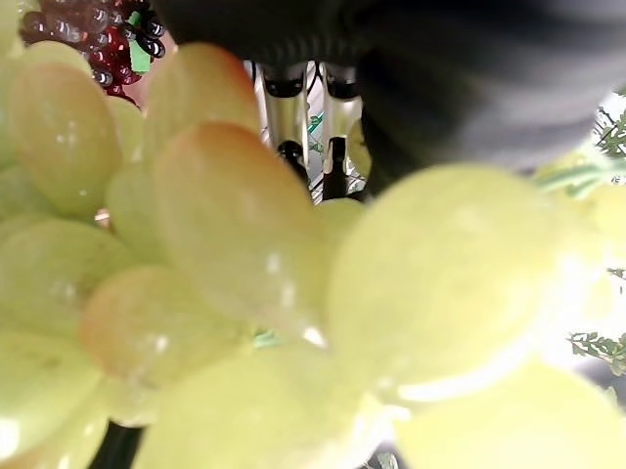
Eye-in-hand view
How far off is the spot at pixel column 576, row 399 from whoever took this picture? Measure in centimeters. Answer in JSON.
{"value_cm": 6.6}
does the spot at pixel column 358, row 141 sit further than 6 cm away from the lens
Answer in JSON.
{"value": true}
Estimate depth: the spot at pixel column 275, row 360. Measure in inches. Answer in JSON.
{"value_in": 2.5}
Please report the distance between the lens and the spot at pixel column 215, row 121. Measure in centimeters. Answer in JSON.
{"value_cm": 6.4}
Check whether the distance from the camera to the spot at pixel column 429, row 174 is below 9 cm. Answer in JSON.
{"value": true}
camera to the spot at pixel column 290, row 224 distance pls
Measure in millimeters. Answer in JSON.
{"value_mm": 61}
